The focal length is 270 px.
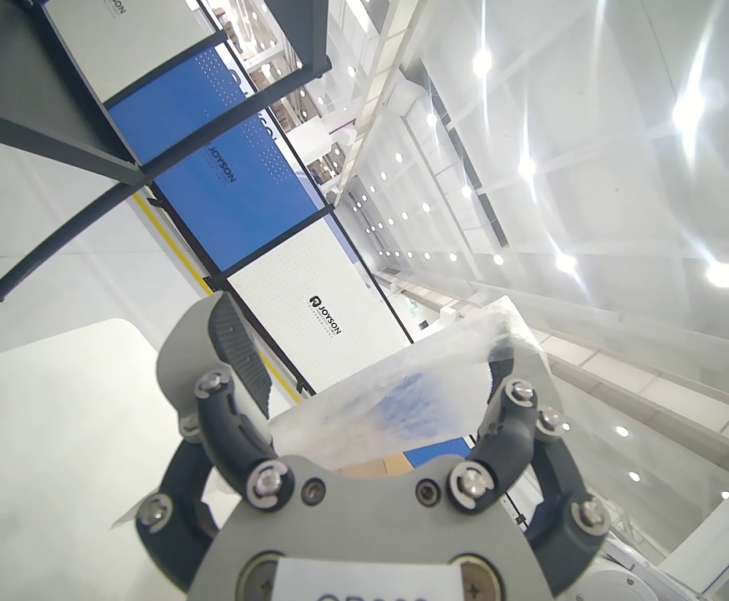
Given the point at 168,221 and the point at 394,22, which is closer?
the point at 168,221

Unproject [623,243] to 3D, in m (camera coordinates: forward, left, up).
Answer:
(6.392, -6.195, 1.397)

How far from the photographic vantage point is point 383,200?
13108 mm

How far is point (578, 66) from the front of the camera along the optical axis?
494.4 cm

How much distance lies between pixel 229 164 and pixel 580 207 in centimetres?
817.5

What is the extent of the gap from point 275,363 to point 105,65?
2.53 m

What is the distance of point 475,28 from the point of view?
591.8 centimetres

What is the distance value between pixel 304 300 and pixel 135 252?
118.0cm

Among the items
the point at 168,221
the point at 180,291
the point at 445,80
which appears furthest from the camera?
the point at 445,80

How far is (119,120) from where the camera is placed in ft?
5.97

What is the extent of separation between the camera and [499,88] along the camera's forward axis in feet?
21.71

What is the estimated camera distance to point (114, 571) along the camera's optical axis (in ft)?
0.70

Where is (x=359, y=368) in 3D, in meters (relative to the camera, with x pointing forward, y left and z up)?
(2.531, 0.120, -0.633)

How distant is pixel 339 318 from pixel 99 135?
208.3cm

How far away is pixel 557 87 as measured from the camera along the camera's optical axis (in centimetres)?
555.0

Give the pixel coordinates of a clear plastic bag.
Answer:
(410, 398)

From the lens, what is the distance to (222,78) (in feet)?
6.21

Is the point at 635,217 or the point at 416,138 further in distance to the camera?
the point at 416,138
